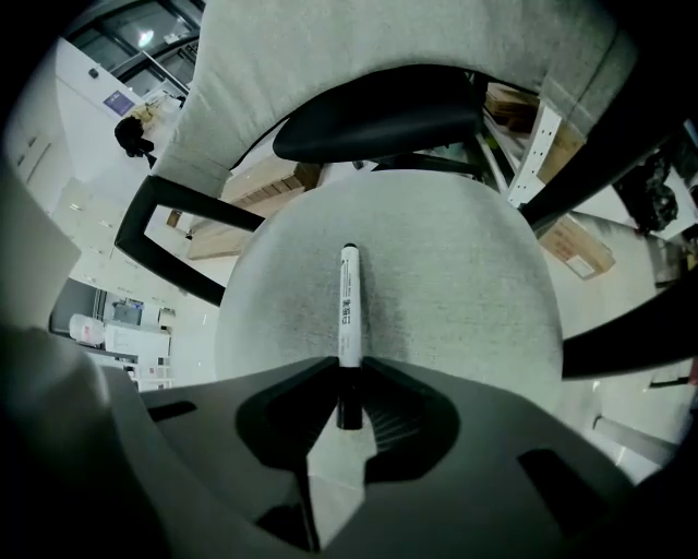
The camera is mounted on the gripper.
From the lens, the spot at (335,122) is about 29 centimetres away.
The spot at (303,190) is at a depth of 80 centimetres.
When the spot at (309,140) and the spot at (224,246) are compared by distance to the camera, the closer is the spot at (309,140).
From the lens, the spot at (390,128) is about 25 centimetres away.
The photo places the spot at (364,166) at a depth of 78 centimetres.
